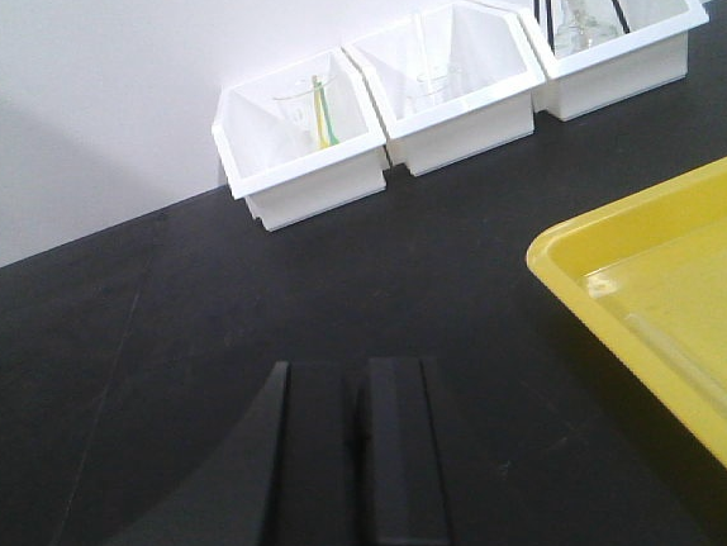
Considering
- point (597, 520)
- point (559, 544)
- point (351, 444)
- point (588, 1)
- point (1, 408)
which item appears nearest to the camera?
point (351, 444)

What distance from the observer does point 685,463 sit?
0.275 meters

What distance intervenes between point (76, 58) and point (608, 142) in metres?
0.587

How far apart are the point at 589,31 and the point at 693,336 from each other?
1.484 feet

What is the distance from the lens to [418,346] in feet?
1.309

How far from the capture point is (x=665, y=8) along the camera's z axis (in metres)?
0.609

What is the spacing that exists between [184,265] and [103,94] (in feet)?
0.871

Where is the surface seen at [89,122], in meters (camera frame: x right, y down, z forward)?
(-0.332, -0.183, 0.748)

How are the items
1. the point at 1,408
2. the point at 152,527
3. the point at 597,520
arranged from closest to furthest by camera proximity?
the point at 152,527 → the point at 597,520 → the point at 1,408

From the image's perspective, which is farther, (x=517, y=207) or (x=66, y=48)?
(x=66, y=48)

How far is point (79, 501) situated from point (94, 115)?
514 millimetres

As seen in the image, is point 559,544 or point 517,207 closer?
point 559,544

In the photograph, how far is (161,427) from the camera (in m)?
0.416

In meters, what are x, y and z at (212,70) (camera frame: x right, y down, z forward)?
(-0.182, -0.244, 0.743)

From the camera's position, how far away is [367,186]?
618mm

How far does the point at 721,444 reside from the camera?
9.54 inches

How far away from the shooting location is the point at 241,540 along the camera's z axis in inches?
2.62

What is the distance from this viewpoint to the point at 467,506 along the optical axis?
7.7 cm

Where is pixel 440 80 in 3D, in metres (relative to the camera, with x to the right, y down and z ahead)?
(0.096, -0.241, 0.775)

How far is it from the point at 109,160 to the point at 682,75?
0.651 metres

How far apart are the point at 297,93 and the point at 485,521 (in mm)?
730

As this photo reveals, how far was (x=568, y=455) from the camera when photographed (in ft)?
0.973
